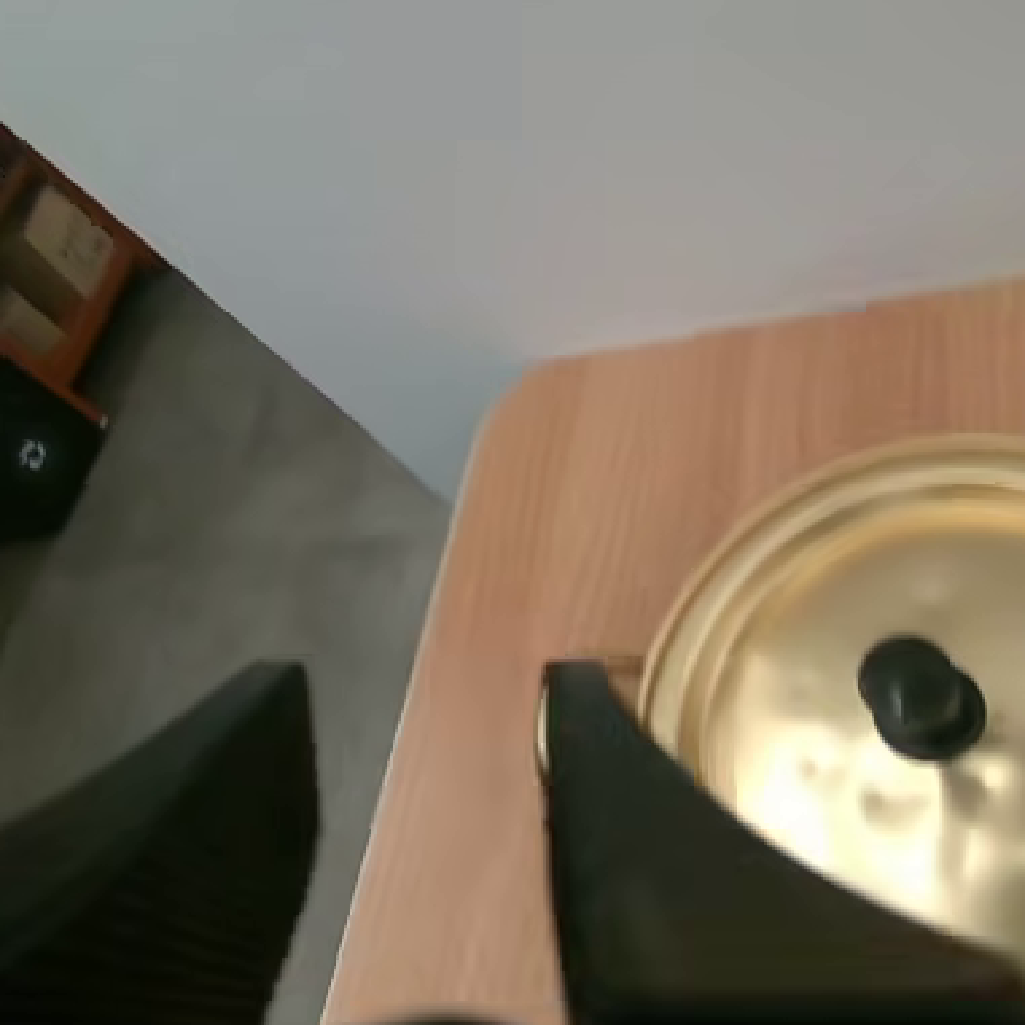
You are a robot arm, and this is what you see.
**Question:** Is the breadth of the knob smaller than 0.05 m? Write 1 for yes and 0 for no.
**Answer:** 1

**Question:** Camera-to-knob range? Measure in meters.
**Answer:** 0.249 m.

